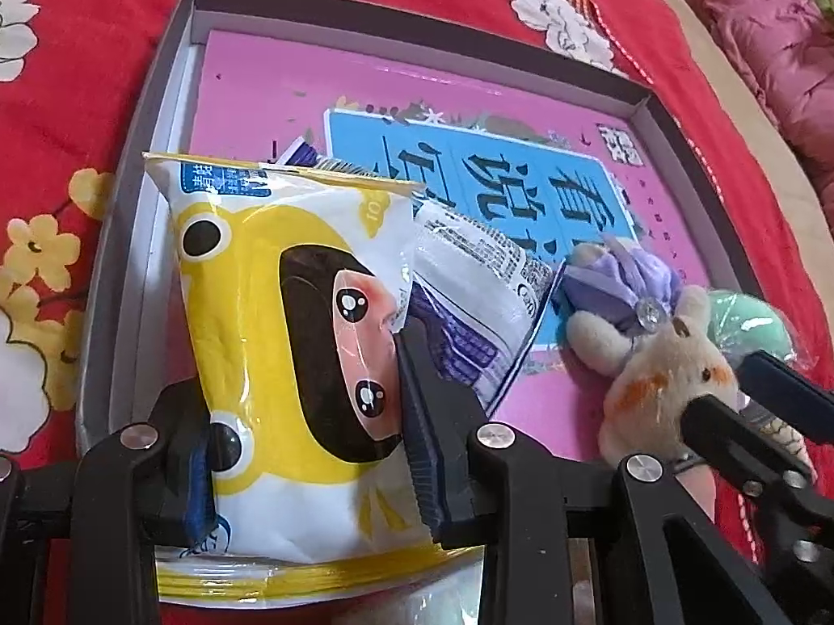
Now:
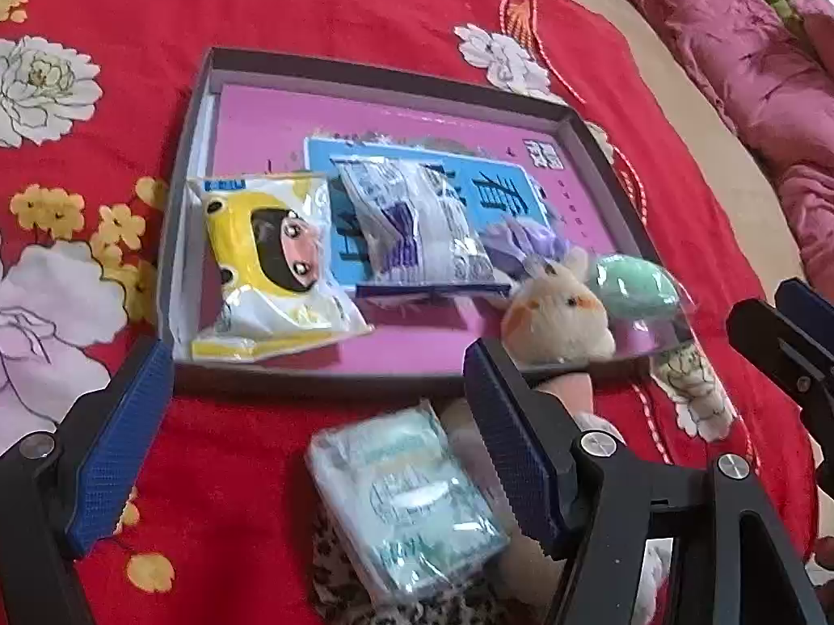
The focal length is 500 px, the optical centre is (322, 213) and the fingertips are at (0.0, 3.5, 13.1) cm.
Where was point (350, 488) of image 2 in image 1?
out of view
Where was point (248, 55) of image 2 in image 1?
out of view
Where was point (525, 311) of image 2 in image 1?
[648, 388]
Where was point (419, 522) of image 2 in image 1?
out of view
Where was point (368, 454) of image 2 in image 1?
out of view
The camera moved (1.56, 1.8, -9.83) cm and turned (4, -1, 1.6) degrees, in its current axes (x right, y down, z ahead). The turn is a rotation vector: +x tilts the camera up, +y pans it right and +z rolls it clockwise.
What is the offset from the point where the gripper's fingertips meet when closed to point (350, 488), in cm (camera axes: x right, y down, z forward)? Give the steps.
Same point in image 1: out of view, so can't triangulate
Estimated depth: about 16.5 cm
Right of the camera: about 1.0 cm
Down from the camera: about 10.2 cm
From the fingertips = (right, down, depth) - fingertips = (1.0, 10.2, 16.5) - (0.0, 3.5, 13.1) = (1.0, 6.7, 3.4) cm
If I closed now, would that point be between the fingertips? no
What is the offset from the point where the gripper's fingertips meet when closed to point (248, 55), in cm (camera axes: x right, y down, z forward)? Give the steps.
Same point in image 1: out of view, so can't triangulate
Estimated depth: about 32.8 cm
Right of the camera: about -5.1 cm
Down from the camera: about -10.8 cm
From the fingertips = (right, down, depth) - fingertips = (-5.1, -10.8, 32.8) - (0.0, 3.5, 13.1) = (-5.1, -14.3, 19.7) cm
If I closed now, would that point be between the fingertips? no
